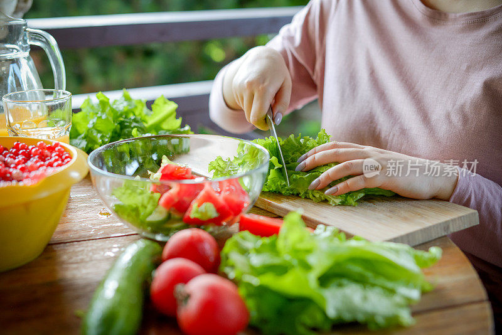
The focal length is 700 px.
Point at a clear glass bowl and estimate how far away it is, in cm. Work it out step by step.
Position in the image: (177, 196)
Edge pixels: (93, 182), (263, 182)
Size in the image = 263 - 93 = 170 px
Actual size: about 20.6 cm
Distance from the camera = focal length * actual size / size in the image = 700 * 20.6 / 170 = 84.8 cm
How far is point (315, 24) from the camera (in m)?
1.319
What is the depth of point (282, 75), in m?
1.116
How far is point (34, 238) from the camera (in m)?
0.813
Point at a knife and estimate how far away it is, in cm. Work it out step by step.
Position in the image: (277, 140)
Edge pixels: (268, 107), (288, 186)
Size in the image = sqrt((288 - 268)^2 + (186 - 107)^2) = 81 px
Actual size: about 12.5 cm
Distance from the camera = focal length * actual size / size in the image = 700 * 12.5 / 81 = 108.0 cm
